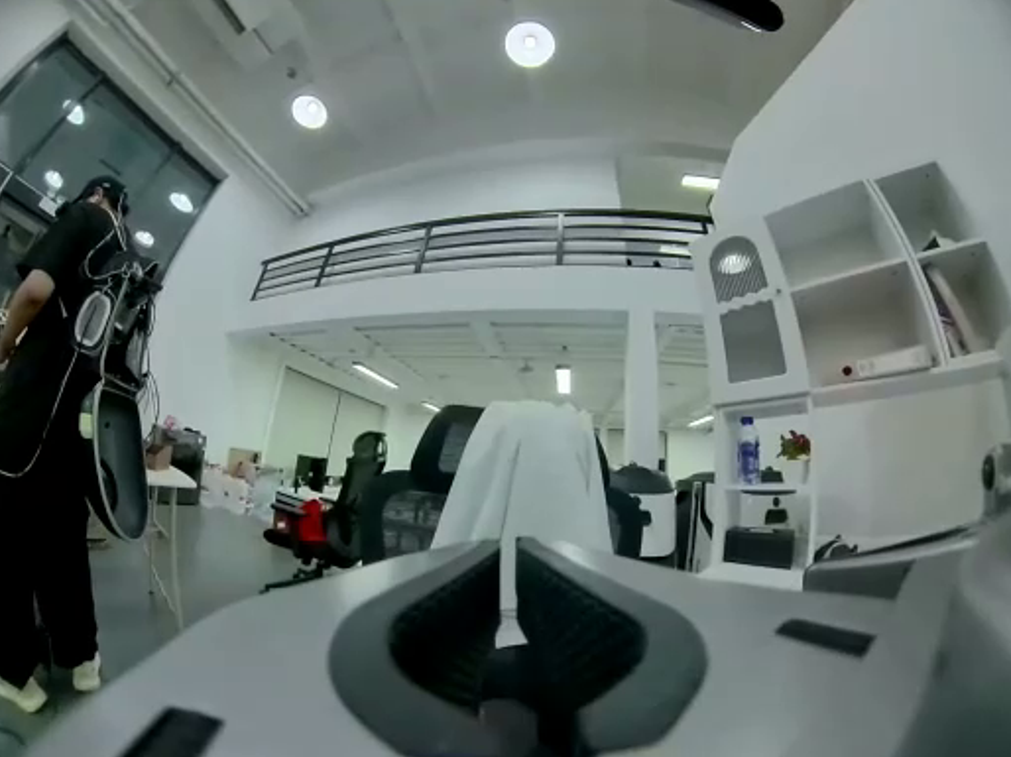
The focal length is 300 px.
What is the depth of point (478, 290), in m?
2.795
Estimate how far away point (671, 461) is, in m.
5.036
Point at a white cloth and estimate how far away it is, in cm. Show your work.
Pixel: (528, 478)
Edges: (455, 480), (611, 536)
Span in the image = sqrt((611 - 455)**2 + (536 - 480)**2) = 166 px
Real span ~ 27.3 cm
Depth = focal length * real span / span in the image = 300 * 27.3 / 166 = 49.3 cm
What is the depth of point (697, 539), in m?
1.470
